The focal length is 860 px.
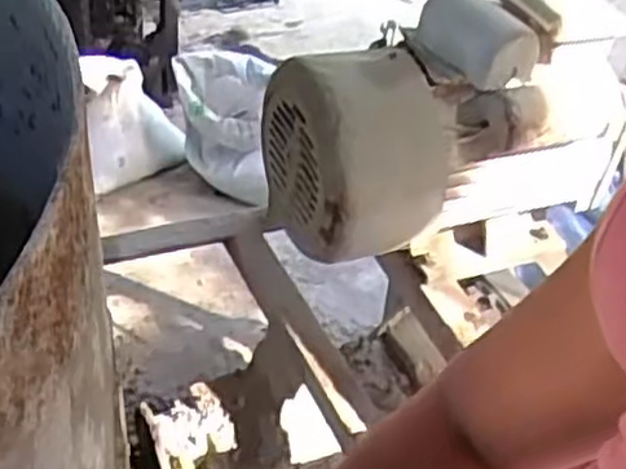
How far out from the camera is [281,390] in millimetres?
1214

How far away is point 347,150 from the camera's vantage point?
941mm

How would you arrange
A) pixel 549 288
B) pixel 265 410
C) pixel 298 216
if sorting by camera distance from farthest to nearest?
pixel 265 410 > pixel 298 216 > pixel 549 288

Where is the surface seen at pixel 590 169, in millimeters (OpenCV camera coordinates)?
(351, -82, 1103)

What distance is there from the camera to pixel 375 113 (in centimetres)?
96.5

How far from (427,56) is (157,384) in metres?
1.115

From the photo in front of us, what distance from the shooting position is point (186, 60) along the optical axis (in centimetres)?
231.4

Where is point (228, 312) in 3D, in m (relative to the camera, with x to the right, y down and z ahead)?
(-0.201, 0.184, 2.039)

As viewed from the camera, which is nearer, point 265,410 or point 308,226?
point 308,226

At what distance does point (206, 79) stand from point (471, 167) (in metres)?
1.471

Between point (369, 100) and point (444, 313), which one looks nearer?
point (369, 100)

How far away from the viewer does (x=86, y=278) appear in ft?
2.133

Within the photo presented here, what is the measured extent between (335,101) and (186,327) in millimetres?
1178

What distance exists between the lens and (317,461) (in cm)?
123.2

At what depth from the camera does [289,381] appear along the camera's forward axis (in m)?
1.215

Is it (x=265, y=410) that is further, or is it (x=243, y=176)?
(x=243, y=176)

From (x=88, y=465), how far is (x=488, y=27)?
638 mm

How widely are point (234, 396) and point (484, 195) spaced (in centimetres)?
47.2

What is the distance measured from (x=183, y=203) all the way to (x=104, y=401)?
5.611 ft

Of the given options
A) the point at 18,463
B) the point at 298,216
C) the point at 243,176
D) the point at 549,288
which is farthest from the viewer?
the point at 243,176

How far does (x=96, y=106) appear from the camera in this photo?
2357mm

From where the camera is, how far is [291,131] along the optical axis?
3.306ft

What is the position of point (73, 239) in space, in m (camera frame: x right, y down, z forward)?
(-0.173, 0.004, 0.613)
